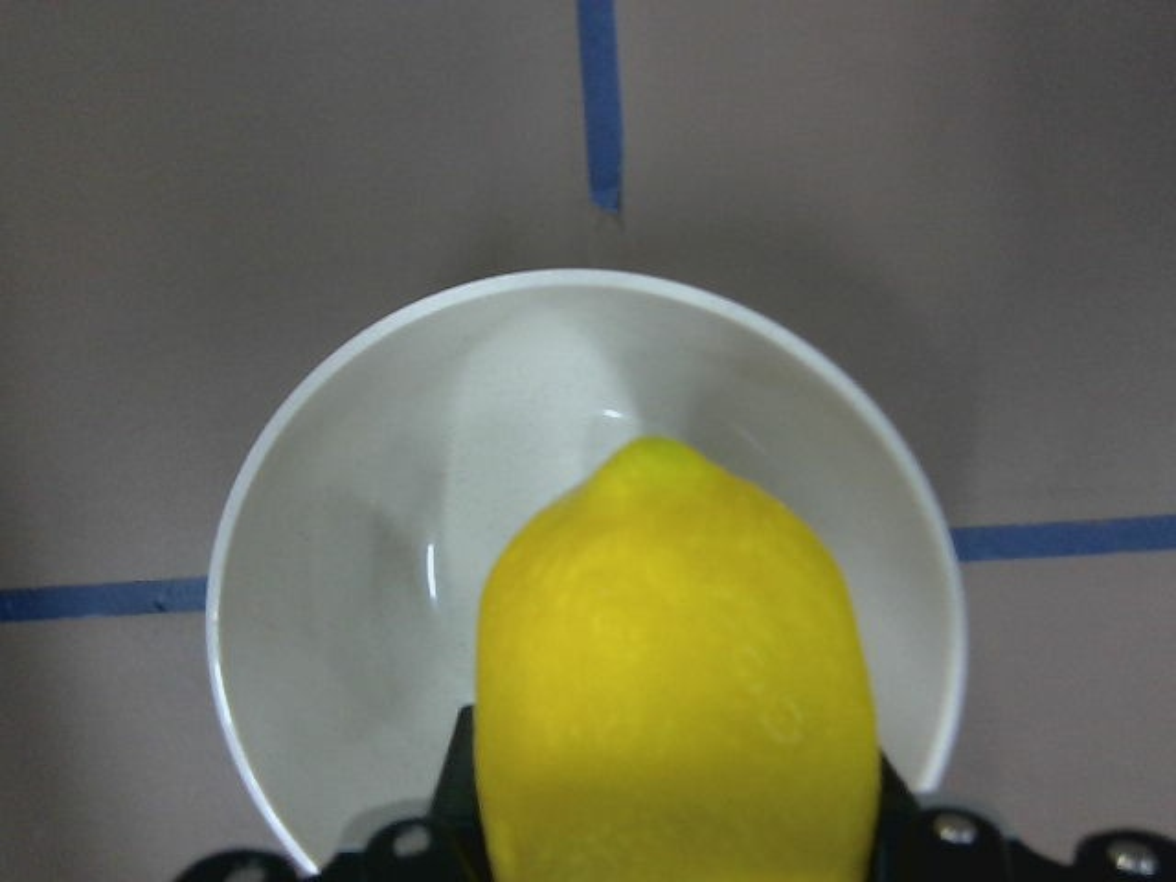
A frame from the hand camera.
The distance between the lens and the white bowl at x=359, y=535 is 8.6 inches.
